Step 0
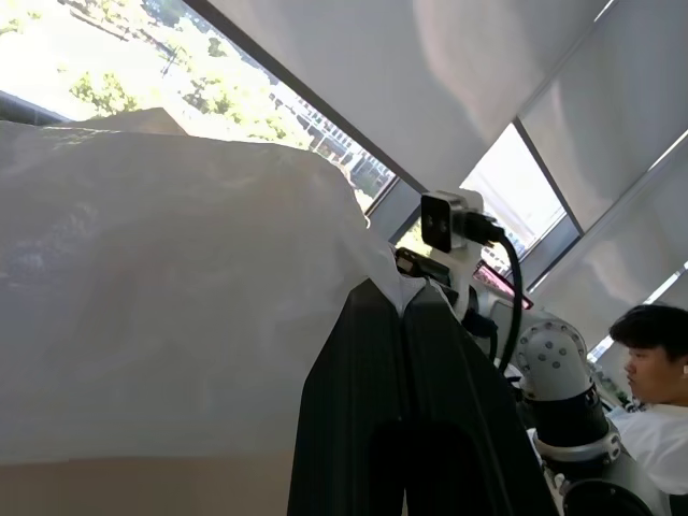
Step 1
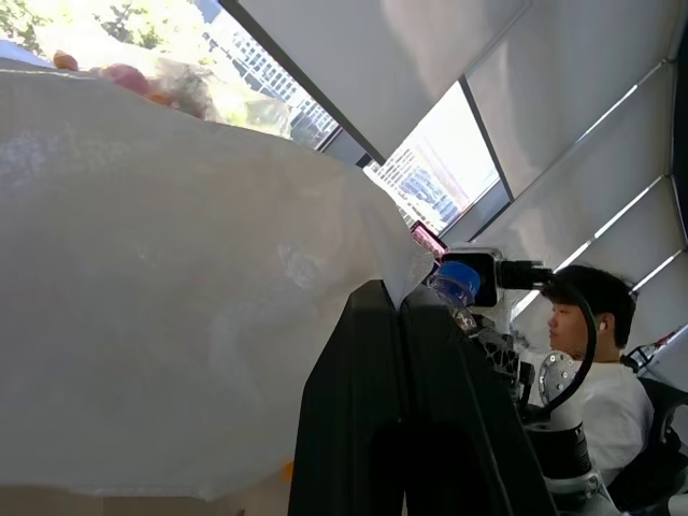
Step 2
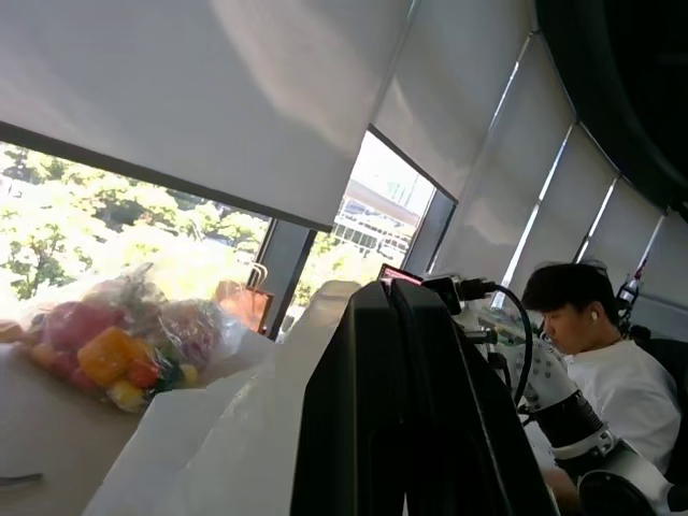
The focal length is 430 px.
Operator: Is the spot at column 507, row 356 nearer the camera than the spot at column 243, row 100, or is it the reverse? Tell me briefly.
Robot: The spot at column 507, row 356.
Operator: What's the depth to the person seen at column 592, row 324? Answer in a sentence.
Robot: The depth is 104.7 cm.
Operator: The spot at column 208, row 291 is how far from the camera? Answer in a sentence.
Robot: The depth is 69.8 cm.
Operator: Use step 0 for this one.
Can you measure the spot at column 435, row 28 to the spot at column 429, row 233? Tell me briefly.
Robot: Close to 93.2 cm.
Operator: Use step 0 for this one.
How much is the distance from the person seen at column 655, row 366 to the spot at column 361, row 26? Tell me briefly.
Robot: Estimated: 102.7 cm.
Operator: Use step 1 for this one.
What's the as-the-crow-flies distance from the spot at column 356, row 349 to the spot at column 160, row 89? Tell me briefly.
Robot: Somewhere around 62.2 cm.
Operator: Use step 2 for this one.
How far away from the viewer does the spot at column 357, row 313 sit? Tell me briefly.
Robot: Estimated at 7.5 cm.
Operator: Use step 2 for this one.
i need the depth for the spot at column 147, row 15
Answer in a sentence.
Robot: It's roughly 76.6 cm from the lens.
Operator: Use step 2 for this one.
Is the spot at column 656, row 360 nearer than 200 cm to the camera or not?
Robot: yes
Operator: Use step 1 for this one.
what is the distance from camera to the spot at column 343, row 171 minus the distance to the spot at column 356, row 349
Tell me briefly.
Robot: Roughly 4.3 cm.
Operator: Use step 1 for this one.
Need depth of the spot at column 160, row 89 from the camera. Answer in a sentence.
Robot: The spot at column 160, row 89 sits about 58.0 cm away.
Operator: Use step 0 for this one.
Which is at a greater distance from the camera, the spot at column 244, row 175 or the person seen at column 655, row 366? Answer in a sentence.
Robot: My answer is the person seen at column 655, row 366.
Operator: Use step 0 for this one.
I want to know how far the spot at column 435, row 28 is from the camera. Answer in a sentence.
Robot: I'd say 105.2 cm.
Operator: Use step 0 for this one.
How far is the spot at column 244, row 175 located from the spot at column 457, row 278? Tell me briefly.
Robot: About 22.6 cm.
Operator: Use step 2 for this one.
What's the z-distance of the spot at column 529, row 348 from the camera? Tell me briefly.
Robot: Somewhere near 38.3 cm.
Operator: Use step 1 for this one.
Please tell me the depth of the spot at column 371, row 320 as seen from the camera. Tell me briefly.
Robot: Roughly 7.5 cm from the viewpoint.
